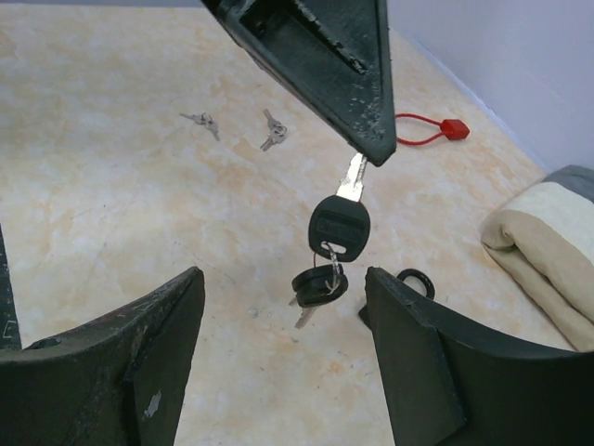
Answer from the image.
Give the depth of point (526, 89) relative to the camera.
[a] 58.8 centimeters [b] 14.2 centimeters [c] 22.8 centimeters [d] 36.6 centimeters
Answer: a
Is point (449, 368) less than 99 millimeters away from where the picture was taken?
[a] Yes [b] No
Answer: a
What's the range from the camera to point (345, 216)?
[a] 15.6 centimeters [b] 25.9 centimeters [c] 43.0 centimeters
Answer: a
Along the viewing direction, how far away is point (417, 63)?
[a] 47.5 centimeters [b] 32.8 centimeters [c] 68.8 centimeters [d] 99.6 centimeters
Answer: c
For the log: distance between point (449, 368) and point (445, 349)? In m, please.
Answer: 0.004 meters
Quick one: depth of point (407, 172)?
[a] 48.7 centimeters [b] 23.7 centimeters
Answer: a
